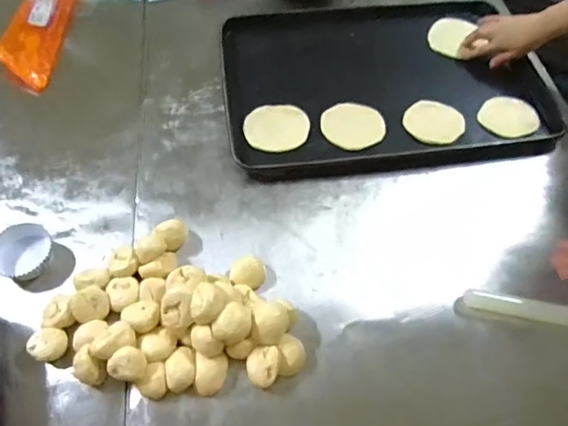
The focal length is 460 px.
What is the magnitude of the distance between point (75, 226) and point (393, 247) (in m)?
0.489

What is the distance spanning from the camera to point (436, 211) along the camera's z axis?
28.75 inches

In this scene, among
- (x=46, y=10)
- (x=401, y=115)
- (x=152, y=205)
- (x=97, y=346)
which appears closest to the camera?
(x=97, y=346)

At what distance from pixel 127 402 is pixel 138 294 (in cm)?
13.6

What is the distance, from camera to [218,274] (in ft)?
2.174

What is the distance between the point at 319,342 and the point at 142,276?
0.861 ft

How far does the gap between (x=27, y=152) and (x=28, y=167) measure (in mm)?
33

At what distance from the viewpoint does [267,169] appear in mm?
765

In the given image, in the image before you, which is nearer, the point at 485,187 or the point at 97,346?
the point at 97,346

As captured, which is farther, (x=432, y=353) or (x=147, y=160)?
(x=147, y=160)

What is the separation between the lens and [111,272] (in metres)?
0.640

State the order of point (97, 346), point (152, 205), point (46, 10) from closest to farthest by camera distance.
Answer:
point (97, 346)
point (152, 205)
point (46, 10)

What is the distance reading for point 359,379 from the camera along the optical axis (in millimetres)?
598

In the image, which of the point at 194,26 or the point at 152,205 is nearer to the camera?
the point at 152,205

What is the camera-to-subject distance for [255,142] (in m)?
0.800

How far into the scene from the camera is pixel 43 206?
721 mm

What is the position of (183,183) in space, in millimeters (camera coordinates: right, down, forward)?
(-164, -48, 748)

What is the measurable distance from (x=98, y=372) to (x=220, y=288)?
0.178 metres

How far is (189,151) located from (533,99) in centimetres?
63.2

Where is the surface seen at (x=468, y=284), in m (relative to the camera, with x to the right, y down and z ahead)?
(0.266, 0.103, 0.657)

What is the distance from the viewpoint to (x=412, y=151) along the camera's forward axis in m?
0.787

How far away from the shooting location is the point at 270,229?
71.2cm

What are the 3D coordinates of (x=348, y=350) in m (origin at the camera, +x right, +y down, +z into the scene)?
(0.086, 0.183, 0.610)
